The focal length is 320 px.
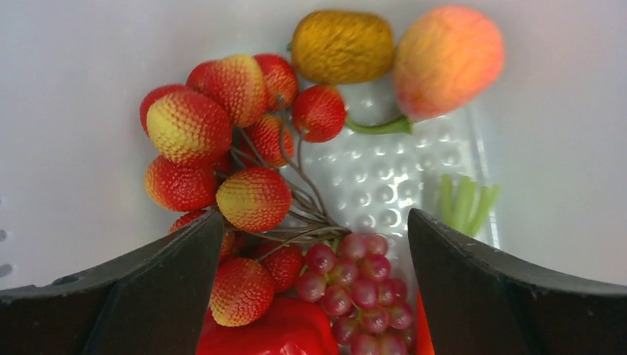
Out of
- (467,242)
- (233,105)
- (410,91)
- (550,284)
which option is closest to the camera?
(550,284)

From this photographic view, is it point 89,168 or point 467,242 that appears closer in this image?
point 467,242

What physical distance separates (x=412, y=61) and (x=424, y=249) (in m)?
0.11

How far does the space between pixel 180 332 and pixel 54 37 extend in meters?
0.25

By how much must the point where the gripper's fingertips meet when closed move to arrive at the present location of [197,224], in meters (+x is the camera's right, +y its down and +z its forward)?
(-0.045, -0.001, -0.027)

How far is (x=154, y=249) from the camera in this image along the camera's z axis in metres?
0.10

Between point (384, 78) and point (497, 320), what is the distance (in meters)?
0.19

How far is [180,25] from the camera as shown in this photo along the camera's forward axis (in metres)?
0.23

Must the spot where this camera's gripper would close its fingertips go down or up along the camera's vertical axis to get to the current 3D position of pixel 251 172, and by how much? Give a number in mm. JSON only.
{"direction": "up", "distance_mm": 22}

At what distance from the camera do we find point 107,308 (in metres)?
0.07

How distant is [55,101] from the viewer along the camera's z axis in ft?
0.77

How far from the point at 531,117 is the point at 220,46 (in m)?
0.24

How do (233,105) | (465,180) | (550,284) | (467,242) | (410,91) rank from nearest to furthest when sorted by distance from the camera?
(550,284) → (467,242) → (233,105) → (410,91) → (465,180)

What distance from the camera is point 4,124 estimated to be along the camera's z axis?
0.770ft

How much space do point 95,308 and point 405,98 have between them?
182 mm

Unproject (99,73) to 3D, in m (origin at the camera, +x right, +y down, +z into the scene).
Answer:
(-0.162, -0.077, 0.234)

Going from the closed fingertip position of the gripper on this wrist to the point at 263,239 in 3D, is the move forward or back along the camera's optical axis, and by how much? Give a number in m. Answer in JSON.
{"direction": "forward", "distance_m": 0.052}

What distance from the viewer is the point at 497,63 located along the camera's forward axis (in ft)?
0.58

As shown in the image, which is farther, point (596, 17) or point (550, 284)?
point (596, 17)

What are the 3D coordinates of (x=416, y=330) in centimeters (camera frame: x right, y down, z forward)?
(6.4, 9.9, 20.6)

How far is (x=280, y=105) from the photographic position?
0.661ft

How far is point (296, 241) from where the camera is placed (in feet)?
0.67

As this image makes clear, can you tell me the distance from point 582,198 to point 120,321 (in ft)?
0.98

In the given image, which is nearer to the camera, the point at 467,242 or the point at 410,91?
the point at 467,242

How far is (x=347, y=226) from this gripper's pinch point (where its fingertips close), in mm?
94

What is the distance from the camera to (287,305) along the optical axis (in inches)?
7.49

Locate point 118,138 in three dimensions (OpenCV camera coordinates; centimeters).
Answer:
(-14.8, -2.9, 23.6)
